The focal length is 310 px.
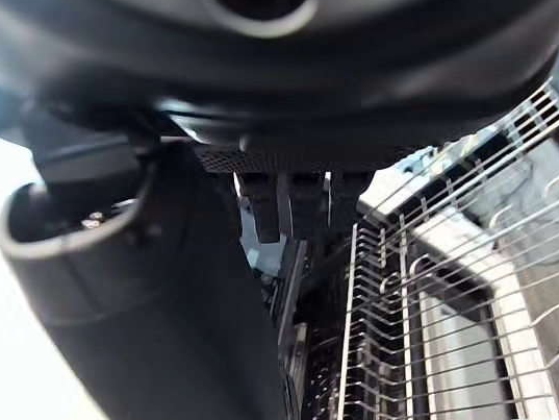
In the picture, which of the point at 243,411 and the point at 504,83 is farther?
the point at 243,411

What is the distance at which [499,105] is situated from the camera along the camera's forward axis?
2.20 inches

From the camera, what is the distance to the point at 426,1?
0.041 meters

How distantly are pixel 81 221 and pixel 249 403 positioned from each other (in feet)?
0.179

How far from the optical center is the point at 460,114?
0.185 feet

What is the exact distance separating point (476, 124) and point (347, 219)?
79 mm

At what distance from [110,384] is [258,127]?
54 mm

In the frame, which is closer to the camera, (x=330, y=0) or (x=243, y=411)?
(x=330, y=0)

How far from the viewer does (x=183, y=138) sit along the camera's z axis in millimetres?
62

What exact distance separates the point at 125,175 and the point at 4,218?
20mm

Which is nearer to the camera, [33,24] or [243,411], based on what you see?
[33,24]

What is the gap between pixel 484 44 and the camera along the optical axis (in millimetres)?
46

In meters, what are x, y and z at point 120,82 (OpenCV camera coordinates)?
(-0.024, -0.019, 0.048)

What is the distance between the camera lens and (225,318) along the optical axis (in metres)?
0.066

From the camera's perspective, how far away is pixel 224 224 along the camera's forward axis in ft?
0.223

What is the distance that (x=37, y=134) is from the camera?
0.051m

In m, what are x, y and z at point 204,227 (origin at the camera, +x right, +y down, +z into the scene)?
(-0.015, 0.004, 0.062)

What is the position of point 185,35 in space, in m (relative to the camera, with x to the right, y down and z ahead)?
(-0.013, -0.024, 0.043)

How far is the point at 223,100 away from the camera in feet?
0.169
